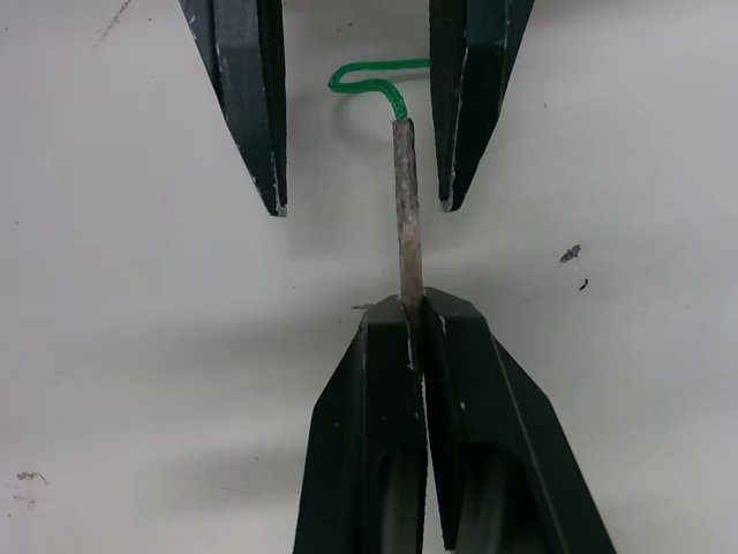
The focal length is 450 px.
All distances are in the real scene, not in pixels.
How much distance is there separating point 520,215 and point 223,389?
0.313ft

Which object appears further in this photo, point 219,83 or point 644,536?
point 644,536

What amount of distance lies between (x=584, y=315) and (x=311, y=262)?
78mm

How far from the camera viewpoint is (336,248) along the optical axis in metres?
0.126

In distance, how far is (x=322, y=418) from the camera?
6.6 centimetres

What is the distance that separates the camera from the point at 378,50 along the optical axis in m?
0.135

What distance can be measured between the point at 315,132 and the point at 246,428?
0.084m

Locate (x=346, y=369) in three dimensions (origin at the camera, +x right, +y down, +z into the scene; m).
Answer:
(-0.004, 0.016, 0.073)

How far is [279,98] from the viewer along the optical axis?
3.59 inches

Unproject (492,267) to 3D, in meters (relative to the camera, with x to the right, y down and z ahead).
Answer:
(0.035, -0.002, 0.127)

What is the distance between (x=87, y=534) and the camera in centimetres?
11.1

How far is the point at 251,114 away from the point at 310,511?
0.218 feet

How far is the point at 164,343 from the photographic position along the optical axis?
120mm

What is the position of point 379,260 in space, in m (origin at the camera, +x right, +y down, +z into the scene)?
(0.003, -0.004, 0.126)

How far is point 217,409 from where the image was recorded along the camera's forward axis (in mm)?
118

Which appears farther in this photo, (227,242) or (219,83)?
(227,242)

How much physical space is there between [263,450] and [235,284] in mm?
44

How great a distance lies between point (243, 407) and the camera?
0.387 feet

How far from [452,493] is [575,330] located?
0.076 metres

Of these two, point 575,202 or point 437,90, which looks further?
point 575,202

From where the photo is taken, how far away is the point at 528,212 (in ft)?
0.428
